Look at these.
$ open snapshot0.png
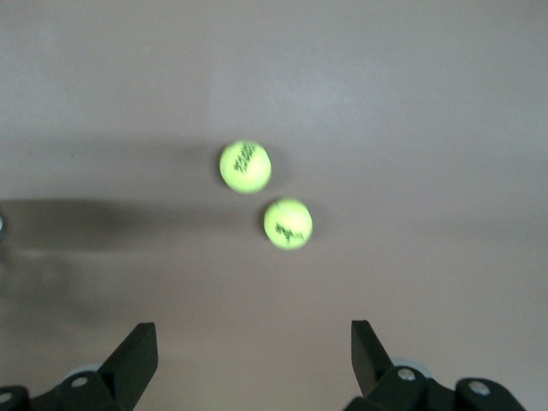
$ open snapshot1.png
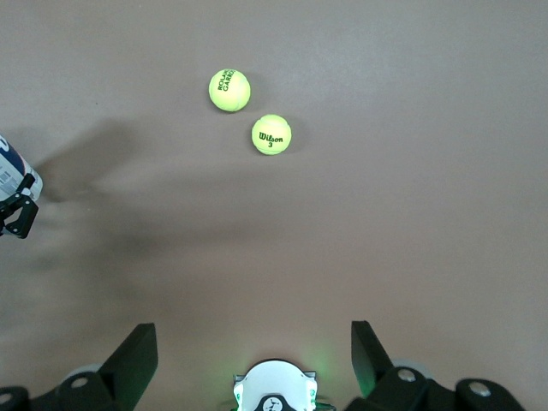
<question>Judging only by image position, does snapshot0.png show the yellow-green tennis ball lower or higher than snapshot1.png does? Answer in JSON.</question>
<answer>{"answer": "lower"}</answer>
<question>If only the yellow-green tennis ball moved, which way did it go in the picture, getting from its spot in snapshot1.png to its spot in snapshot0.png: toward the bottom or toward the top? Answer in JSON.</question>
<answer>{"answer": "toward the bottom"}</answer>
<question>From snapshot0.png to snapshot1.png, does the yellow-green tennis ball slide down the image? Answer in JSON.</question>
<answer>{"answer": "no"}</answer>
